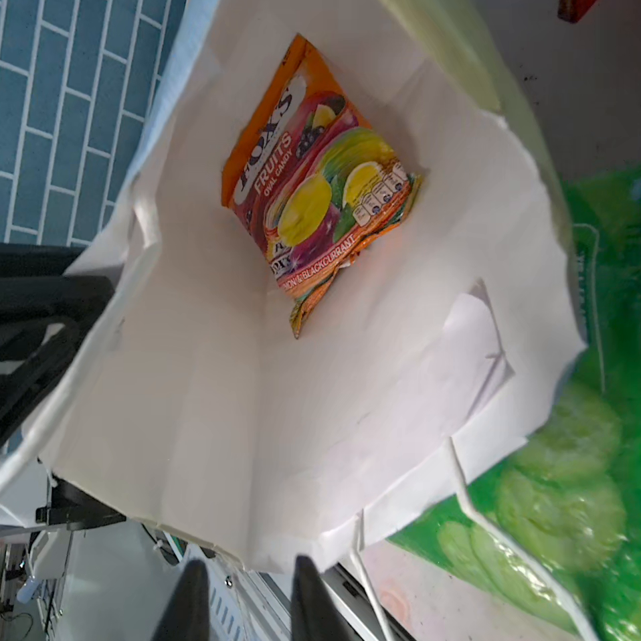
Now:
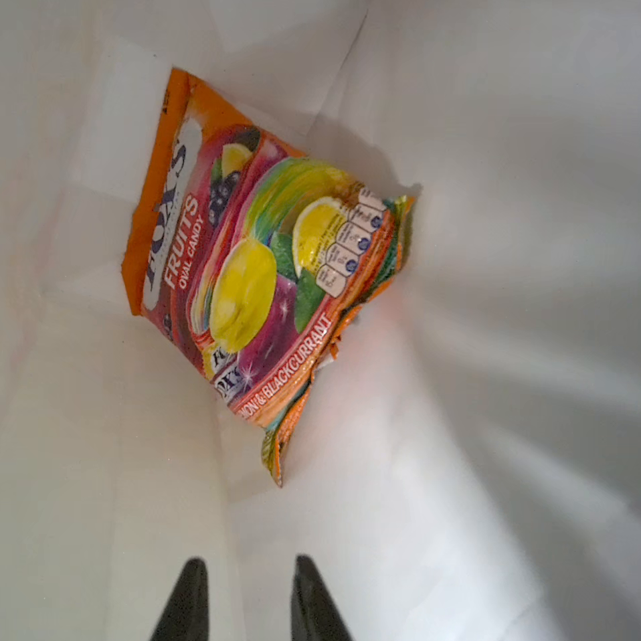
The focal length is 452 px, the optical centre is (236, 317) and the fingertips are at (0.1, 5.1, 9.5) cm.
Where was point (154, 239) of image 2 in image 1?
[253, 155]
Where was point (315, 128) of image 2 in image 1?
[382, 110]
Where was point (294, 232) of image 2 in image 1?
[348, 178]
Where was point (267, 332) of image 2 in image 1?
[314, 238]
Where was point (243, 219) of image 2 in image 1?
[318, 160]
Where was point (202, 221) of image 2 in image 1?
[291, 153]
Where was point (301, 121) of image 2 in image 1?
[375, 102]
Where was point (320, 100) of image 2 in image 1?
[389, 95]
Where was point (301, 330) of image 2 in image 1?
[335, 242]
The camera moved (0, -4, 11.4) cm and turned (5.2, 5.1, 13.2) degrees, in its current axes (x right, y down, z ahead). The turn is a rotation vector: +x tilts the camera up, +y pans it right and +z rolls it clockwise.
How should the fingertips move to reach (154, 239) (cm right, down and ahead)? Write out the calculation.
Match in image 1: (253, 155)
Lens distortion: small, but non-square pixels can throw off triangulation
Depth by eye: about 25.2 cm
Right of the camera: about -4.6 cm
Down from the camera: about -4.1 cm
Offset = (right, down, depth) - fingertips = (-4.6, -4.1, 25.2) - (0.1, 5.1, 9.5) = (-4.7, -9.2, 15.7) cm
Would closing now pinch that exact spot? no
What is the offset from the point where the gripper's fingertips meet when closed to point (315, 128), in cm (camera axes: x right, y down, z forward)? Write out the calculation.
Match in image 1: (382, 110)
Lens distortion: small, but non-square pixels can throw off triangulation
Depth by eye: about 22.6 cm
Right of the camera: about 4.0 cm
Down from the camera: about -8.9 cm
Offset = (right, down, depth) - fingertips = (4.0, -8.9, 22.6) - (0.1, 5.1, 9.5) = (3.9, -14.0, 13.1) cm
Would closing now pinch that exact spot? no
